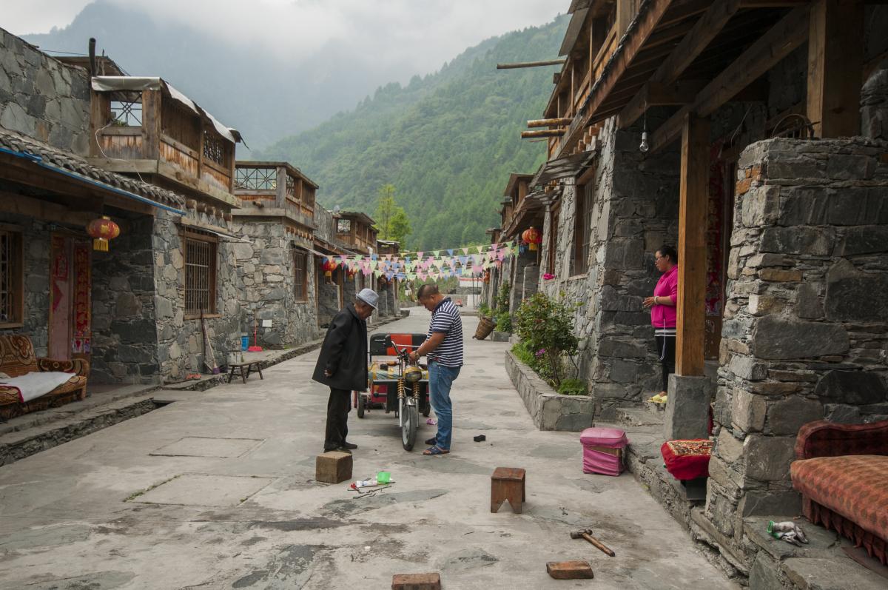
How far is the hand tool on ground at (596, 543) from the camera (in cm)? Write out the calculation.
Edges: (570, 532), (615, 554)
Actual size: about 32.5 cm
Size in pixels = sqrt((615 - 570)^2 + (554 - 532)^2) = 50 px
Focal length: about 650 px
Depth = focal length * actual size / size in pixels = 650 * 32.5 / 50 = 422.5 cm
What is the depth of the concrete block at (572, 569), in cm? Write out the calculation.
Edges: (546, 570), (592, 569)
Actual size: about 26.0 cm
Size in pixels = sqrt((592 - 546)^2 + (570 - 569)^2) = 46 px
Depth = focal length * actual size / size in pixels = 650 * 26.0 / 46 = 367.4 cm
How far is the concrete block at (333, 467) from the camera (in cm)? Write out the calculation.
Edges: (315, 467), (352, 467)
Actual size: about 32.1 cm
Size in pixels = 352 - 315 = 37 px
Depth = focal length * actual size / size in pixels = 650 * 32.1 / 37 = 563.9 cm
